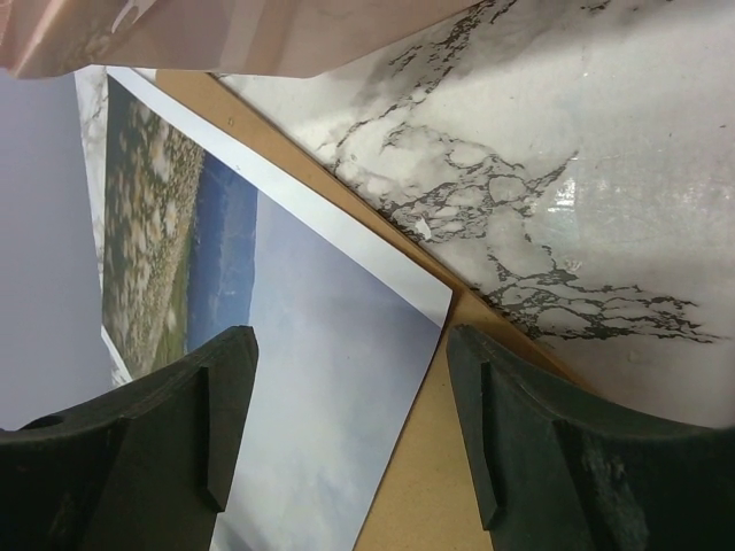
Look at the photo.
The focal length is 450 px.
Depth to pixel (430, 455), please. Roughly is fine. 17cm.
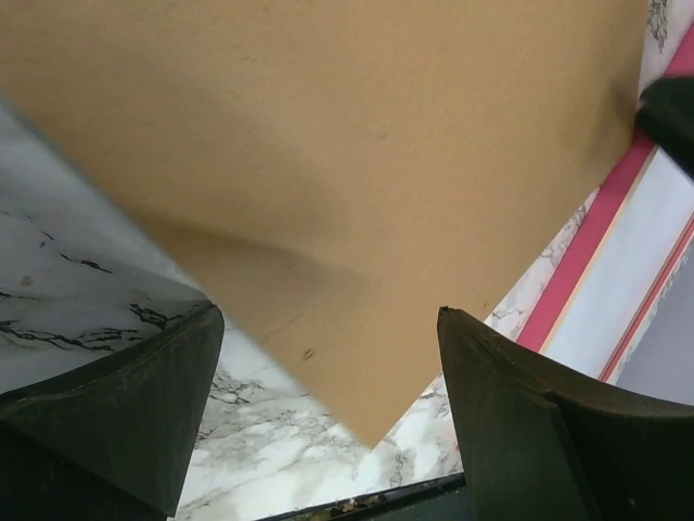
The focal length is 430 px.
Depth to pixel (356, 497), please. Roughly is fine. 28cm.
